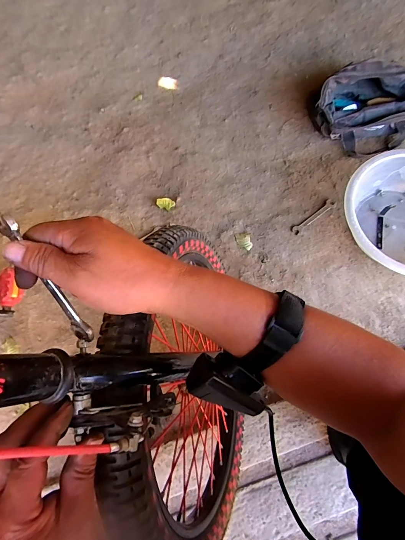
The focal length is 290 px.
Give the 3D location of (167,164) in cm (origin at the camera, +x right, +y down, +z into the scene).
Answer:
(-10.6, -32.3, 90.1)

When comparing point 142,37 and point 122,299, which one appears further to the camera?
point 142,37

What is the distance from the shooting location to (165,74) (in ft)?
3.220

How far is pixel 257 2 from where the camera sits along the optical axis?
1.040 m

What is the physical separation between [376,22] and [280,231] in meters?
0.844

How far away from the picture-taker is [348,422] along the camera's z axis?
0.806 feet

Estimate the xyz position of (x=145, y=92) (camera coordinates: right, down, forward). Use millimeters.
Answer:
(-185, -574, 961)

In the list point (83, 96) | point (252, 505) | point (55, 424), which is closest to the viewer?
point (55, 424)

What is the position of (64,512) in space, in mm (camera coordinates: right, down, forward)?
(-102, 180, 216)

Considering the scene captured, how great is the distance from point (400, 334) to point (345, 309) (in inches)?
5.26

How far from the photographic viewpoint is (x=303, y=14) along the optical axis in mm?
1037

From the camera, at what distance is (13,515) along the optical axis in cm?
19.7

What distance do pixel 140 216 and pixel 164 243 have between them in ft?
1.622

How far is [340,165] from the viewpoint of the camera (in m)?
0.882

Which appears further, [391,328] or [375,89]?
[375,89]

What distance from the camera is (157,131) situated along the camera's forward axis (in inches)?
36.43

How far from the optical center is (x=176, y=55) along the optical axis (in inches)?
39.20

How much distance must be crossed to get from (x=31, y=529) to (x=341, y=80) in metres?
1.101

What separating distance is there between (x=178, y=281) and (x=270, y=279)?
0.609 m

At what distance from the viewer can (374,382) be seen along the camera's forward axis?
22.2cm

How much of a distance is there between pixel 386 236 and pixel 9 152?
1.137m

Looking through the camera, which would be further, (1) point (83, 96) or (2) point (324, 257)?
(1) point (83, 96)

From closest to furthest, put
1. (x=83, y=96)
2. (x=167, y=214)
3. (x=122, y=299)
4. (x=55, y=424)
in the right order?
(x=122, y=299)
(x=55, y=424)
(x=167, y=214)
(x=83, y=96)
